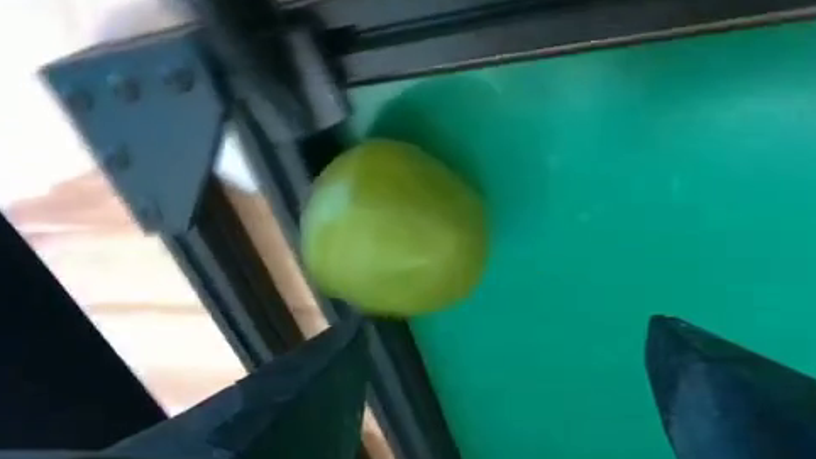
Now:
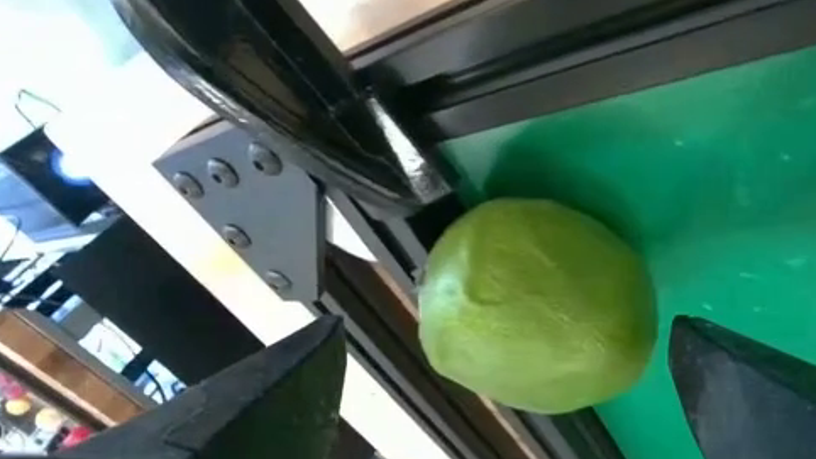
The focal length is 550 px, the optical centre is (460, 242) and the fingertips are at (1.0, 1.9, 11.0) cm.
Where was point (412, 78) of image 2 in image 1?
[332, 24]
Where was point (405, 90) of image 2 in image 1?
[323, 35]
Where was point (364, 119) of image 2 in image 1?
[288, 49]
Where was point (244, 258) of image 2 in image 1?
[116, 182]
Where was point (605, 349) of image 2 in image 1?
[453, 253]
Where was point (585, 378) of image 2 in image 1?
[435, 275]
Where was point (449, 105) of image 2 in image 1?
[361, 50]
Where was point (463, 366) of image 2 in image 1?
[338, 262]
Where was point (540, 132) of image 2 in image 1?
[416, 95]
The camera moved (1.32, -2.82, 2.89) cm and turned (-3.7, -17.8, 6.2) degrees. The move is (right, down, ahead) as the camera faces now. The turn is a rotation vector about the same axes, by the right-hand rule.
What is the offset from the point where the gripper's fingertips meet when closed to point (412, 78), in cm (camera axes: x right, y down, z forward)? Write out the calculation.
In image 1: (332, 24)
Lens distortion: small
With the camera's turn undone = (332, 24) rotated by (3.7, 17.8, -6.2) degrees = (479, -5)
Parallax in y = -5 - 78 = -83 px
Pixels from centre = -5 - 242 = -247 px
Depth = (focal length × move down - pixels from centre × move ahead) / parallax = (550 × (-2.82) - (-247) × 2.89) / (-83) = (-1551 - (-713.83)) / (-83) = -837.17 / (-83) = 10.1 cm
Right of the camera = (x - centre x) × depth / focal length = (412 - 460) × 10.1 / 550 = -0.9 cm
Down from the camera = (y - centre y) × depth / focal length = (78 - 242) × 10.1 / 550 = -3.0 cm
From the fingertips = (right, down, depth) - fingertips = (-0.9, -3.0, 10.1) - (1.0, 1.9, 11.0) = (-1.9, -4.9, -0.9) cm
Would the fingertips close on that exact spot? no
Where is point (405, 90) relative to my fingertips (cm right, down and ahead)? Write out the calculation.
In image 1: (323, 35)
Lens distortion: small
With the camera's turn undone = (323, 35) rotated by (3.7, 17.8, -6.2) degrees = (472, 8)
Parallax in y = 8 - 90 = -82 px
Pixels from centre = 8 - 242 = -234 px
Depth = (focal length × move down - pixels from centre × move ahead) / parallax = (550 × (-2.82) - (-234) × 2.89) / (-82) = (-1551 - (-676.26)) / (-82) = -874.74 / (-82) = 10.7 cm
Right of the camera = (x - centre x) × depth / focal length = (405 - 460) × 10.7 / 550 = -1.1 cm
Down from the camera = (y - centre y) × depth / focal length = (90 - 242) × 10.7 / 550 = -3.0 cm
From the fingertips = (right, down, depth) - fingertips = (-1.1, -3.0, 10.7) - (1.0, 1.9, 11.0) = (-2.1, -4.9, -0.3) cm
Would the fingertips close on that exact spot? no
